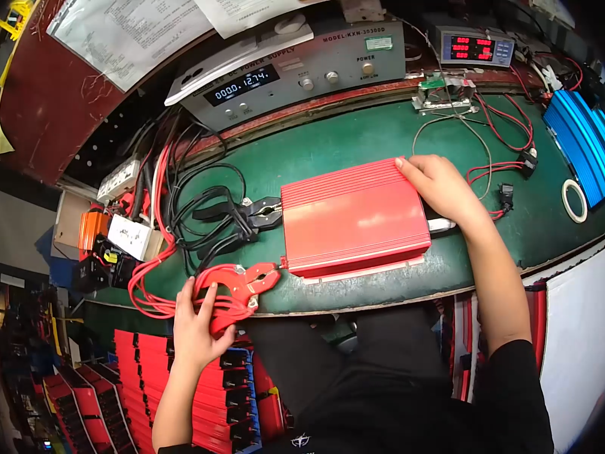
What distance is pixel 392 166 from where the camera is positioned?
319 millimetres

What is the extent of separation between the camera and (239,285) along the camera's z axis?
390 millimetres

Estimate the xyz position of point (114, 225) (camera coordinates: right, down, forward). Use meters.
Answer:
(-0.566, -0.008, 0.536)

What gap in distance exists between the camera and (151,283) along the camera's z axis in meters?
0.514

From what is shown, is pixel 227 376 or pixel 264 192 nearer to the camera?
pixel 264 192

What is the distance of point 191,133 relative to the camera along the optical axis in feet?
1.678

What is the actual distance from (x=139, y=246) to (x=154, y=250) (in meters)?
0.041

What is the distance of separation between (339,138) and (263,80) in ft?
0.608

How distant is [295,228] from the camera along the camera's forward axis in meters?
0.750

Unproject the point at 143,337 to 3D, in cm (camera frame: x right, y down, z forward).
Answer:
(-58.9, 41.7, 64.5)

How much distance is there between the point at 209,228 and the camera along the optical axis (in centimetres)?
48.8

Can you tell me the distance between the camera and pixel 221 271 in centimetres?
41.1

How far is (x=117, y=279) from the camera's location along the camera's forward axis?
450mm

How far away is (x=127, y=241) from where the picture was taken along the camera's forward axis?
1.604 feet

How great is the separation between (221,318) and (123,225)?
1.388 feet

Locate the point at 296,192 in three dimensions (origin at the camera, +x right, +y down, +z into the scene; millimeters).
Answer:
(-9, -54, 361)

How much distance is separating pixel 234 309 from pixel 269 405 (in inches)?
25.63

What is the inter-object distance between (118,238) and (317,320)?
78.8cm

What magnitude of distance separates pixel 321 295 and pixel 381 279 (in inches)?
3.97
